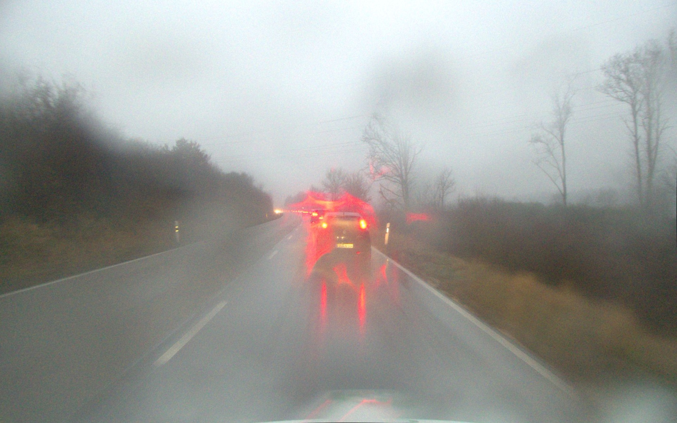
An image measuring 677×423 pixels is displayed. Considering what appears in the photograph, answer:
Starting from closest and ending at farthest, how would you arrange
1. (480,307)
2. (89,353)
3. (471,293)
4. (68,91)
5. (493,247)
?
(89,353) < (480,307) < (471,293) < (493,247) < (68,91)

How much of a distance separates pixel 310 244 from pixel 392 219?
9610mm

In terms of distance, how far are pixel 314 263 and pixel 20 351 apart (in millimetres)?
10318

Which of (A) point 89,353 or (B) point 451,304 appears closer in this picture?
(A) point 89,353

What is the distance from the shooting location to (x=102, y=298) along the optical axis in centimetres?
984

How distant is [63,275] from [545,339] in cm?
1075

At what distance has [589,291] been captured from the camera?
1382cm

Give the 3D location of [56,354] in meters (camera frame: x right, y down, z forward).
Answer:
(-3.05, 1.49, 6.04)

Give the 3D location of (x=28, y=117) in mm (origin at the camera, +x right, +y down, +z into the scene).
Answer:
(-12154, -3331, 21899)

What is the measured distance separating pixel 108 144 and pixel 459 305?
22.8 m

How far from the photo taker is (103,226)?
24.1 metres

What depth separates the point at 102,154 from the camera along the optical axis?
2561 centimetres

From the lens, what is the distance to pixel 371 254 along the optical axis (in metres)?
16.1

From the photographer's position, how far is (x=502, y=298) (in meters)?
9.79

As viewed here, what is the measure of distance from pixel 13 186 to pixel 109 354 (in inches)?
634

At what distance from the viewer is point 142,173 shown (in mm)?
34503

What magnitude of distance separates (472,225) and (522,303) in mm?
15987

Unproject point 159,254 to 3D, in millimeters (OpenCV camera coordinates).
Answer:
(-6221, 1503, 19244)

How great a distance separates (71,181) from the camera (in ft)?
78.5

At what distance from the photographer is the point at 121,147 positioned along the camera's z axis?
106 feet

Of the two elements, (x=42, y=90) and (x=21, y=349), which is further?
(x=42, y=90)

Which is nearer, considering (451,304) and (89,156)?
(451,304)

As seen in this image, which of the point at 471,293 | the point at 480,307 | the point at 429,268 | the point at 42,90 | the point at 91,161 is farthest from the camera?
the point at 91,161
